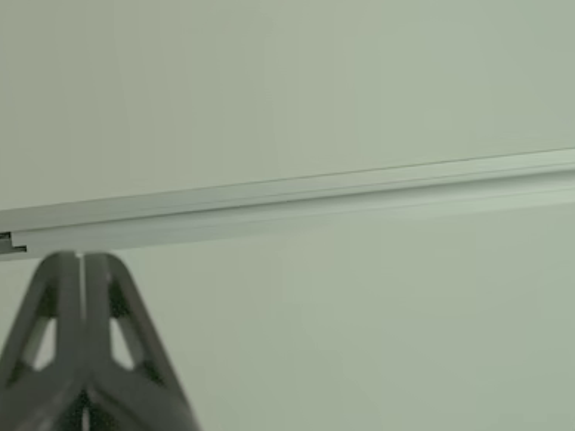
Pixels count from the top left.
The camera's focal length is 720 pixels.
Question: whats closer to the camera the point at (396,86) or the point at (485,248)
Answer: the point at (396,86)

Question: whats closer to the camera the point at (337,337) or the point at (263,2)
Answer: the point at (263,2)

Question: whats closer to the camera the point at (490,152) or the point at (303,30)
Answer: the point at (303,30)

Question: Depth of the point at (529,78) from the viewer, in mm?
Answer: 801 mm

